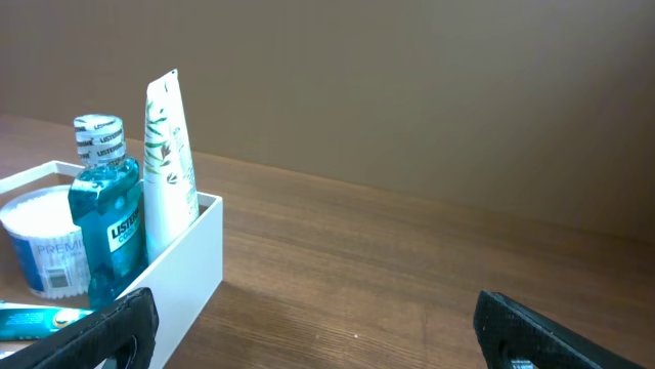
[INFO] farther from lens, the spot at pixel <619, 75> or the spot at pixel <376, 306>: The spot at pixel <619, 75>.
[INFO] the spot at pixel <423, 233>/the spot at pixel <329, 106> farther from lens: The spot at pixel <329, 106>.
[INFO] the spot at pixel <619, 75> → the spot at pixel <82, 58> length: 91.9 centimeters.
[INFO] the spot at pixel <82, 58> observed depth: 63.0 centimeters.
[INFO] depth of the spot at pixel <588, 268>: 48.5 centimeters.
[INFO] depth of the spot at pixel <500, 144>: 56.2 centimeters.
